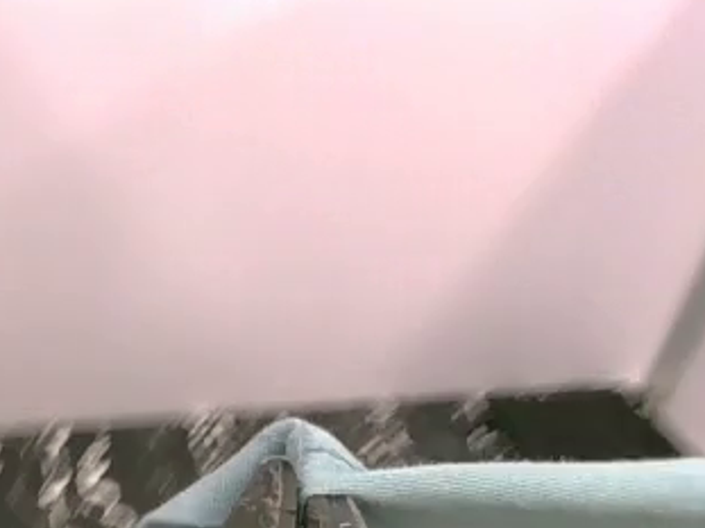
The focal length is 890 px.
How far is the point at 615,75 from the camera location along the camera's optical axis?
0.96 meters

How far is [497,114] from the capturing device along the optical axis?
92.2 centimetres

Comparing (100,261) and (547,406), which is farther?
(547,406)

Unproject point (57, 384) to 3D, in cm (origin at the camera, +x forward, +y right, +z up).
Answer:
(88.2, -30.1, -12.2)

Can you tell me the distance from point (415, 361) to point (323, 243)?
8.96 inches

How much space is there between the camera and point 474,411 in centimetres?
107.4

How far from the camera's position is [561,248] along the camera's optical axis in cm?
106.0

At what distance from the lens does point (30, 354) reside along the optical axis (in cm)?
85.0

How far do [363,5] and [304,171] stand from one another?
0.524 feet

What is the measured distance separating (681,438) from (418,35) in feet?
2.20

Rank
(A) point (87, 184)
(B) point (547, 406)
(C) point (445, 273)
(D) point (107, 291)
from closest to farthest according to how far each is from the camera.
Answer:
1. (A) point (87, 184)
2. (D) point (107, 291)
3. (C) point (445, 273)
4. (B) point (547, 406)

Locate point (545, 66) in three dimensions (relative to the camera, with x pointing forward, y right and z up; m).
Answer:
(0.915, 0.191, 0.193)

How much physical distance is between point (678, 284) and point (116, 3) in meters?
0.81

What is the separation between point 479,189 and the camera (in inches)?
38.00

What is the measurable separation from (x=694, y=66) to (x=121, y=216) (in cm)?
62.7

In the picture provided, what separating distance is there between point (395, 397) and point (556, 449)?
198 mm

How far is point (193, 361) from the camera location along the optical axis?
0.93m

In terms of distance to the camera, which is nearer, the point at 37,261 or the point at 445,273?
the point at 37,261

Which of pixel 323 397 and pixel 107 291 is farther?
pixel 323 397

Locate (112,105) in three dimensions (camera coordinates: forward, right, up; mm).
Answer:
(758, -203, 132)

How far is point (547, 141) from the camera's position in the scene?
3.169ft

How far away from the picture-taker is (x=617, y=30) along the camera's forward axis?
36.45 inches

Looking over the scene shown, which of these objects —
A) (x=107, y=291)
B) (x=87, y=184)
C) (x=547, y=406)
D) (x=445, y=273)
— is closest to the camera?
(x=87, y=184)
